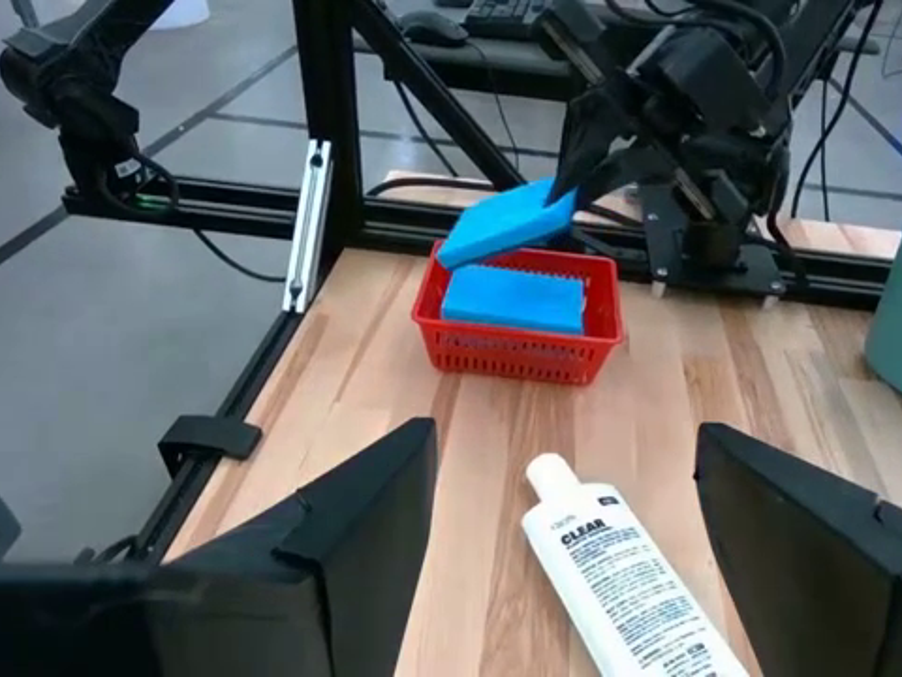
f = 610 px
Q: Would translating the small white labelled bottle in the image's +x direction increase its horizontal distance from the gripper?
A: yes
Q: If the gripper's fingertips can go 23 centimetres, is the red basket at pixel (519, 354) too far away to reach in a straight line?
A: yes
Q: To get the red basket at pixel (519, 354) over to the small white labelled bottle, would it have to move closer to the camera or farther from the camera?
A: closer
Q: To put the small white labelled bottle at the red basket at pixel (519, 354), which way in the frame must it move? Answer with up or down.
A: up
